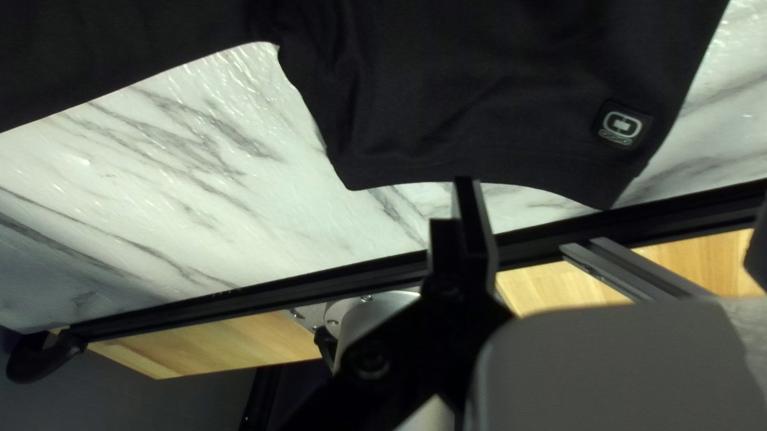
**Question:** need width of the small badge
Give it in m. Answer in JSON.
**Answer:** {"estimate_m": 0.023}

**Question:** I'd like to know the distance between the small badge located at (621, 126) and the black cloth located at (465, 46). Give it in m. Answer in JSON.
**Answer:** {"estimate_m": 0.084}

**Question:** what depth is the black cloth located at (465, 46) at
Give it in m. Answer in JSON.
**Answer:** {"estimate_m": 0.208}

